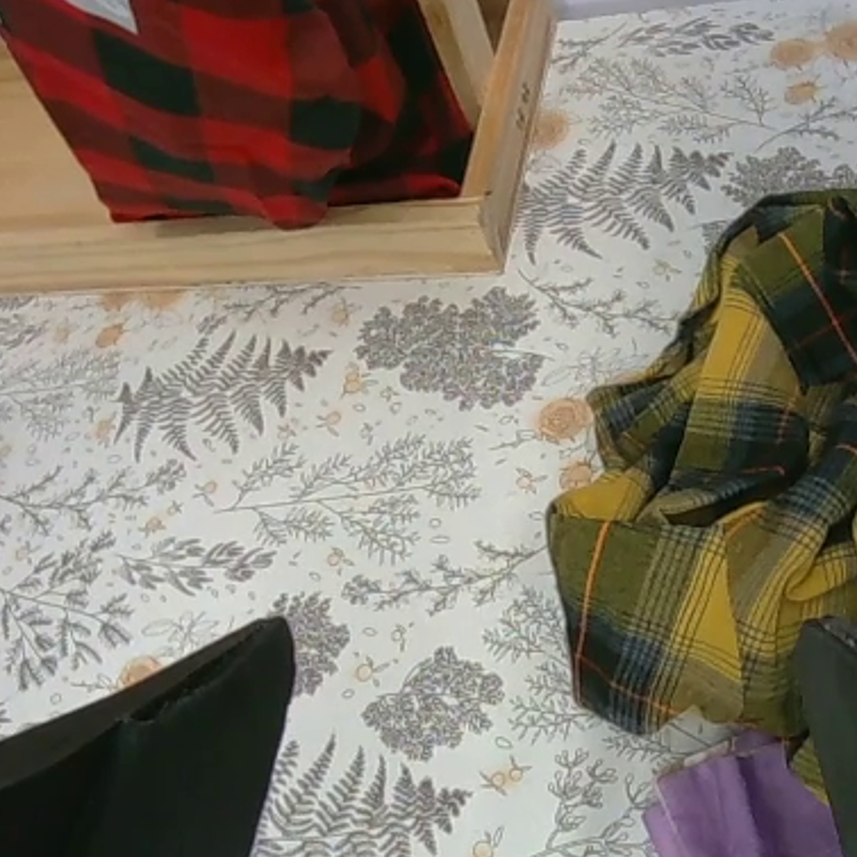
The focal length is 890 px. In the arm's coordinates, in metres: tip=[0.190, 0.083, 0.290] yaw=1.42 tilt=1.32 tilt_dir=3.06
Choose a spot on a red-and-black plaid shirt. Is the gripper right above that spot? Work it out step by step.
Red-and-black plaid shirt: pixel (280, 94)
Where the gripper would land: (698, 826)
Gap right in the image ~ -0.130 m
Gap up in the image ~ 0.258 m
Image right, in the arm's axes = (cos(yaw), sin(yaw)) = (cos(1.42), sin(1.42)) = (0.150, 0.989)
Image up, in the arm's axes = (-sin(yaw), cos(yaw)) = (-0.989, 0.150)
Move = gap right * image right + gap up * image up = -0.130 * (0.150, 0.989) + 0.258 * (-0.989, 0.150) = (-0.275, -0.090) m
Target = tip + move = (0.190, 0.083) + (-0.275, -0.090) = (-0.085, -0.007) m
Distance to move = sqrt((-0.275)**2 + (-0.090)**2) = 0.289 m
Lined up (within 0.02 m)? 0.289 >= 0.02, so no
